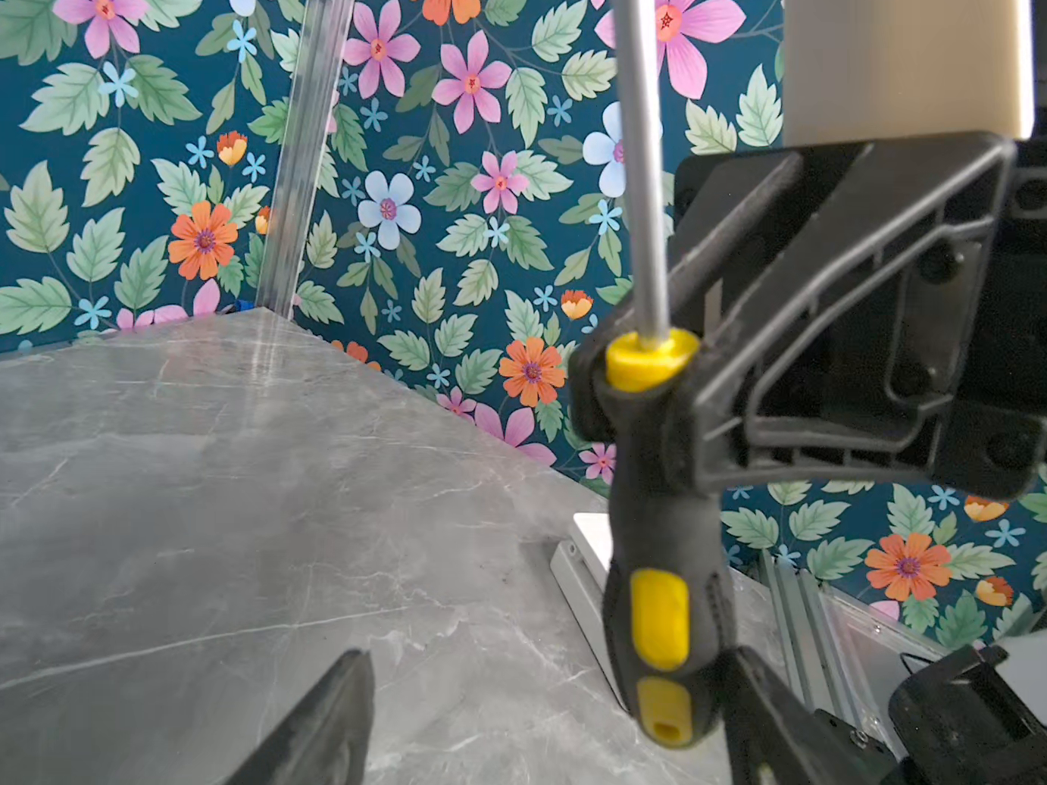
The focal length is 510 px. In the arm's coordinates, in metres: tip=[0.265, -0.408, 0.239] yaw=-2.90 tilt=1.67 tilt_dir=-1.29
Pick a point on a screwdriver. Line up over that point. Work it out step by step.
Screwdriver: at (668, 585)
Going straight down, the gripper lands at: (549, 679)
Offset right in the image ≈ 0.010 m
Offset up in the image ≈ -0.004 m
Image right, in the arm's axes = (cos(yaw), sin(yaw)) = (cos(-2.90), sin(-2.90)) = (-0.971, -0.239)
Image up, in the arm's axes = (-sin(yaw), cos(yaw)) = (0.239, -0.971)
Move = offset right × image right + offset up × image up = 0.010 × (-0.971, -0.239) + (-0.004) × (0.239, -0.971) = (-0.011, 0.001) m
Target = tip + move = (0.265, -0.408) + (-0.011, 0.001) = (0.254, -0.407) m
Distance to move = √((-0.011)² + 0.001²) = 0.011 m
Lined up before moving (within 0.02 m)? 0.011 < 0.02, so yes
